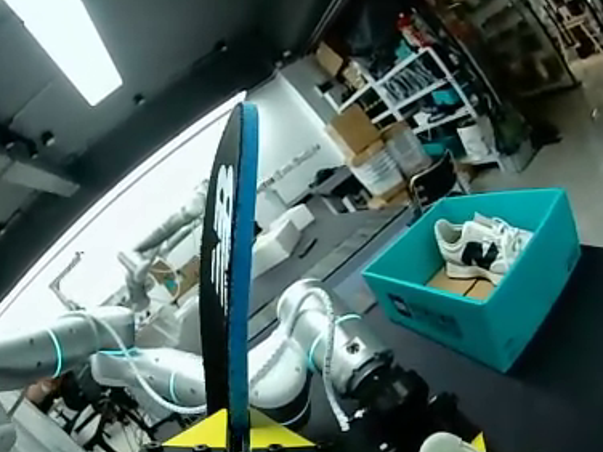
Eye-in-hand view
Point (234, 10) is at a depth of 3.85 meters.
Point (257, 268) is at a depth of 2.09 meters.
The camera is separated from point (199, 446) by 0.07 meters.
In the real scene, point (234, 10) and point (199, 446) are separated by 4.89 meters, point to point.
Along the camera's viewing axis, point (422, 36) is 2.72 meters out.
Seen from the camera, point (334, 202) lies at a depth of 4.06 meters.
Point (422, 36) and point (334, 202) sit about 2.21 meters from each other.
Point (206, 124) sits 4.55 meters from the camera.
